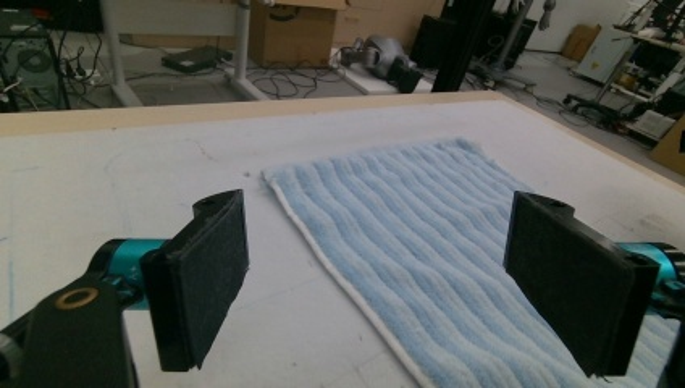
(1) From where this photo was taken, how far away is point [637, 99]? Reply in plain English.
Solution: About 10.5 feet.
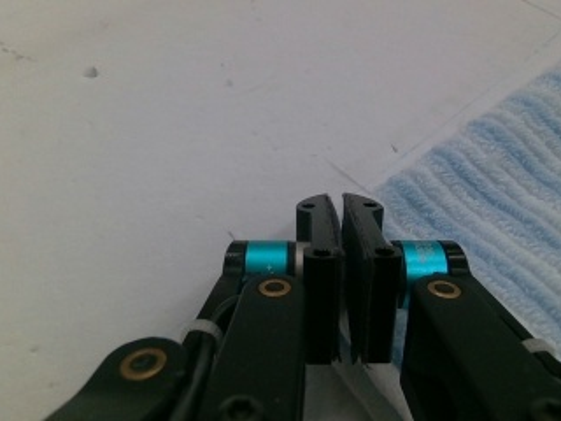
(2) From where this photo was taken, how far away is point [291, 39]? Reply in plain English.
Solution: About 0.6 feet.
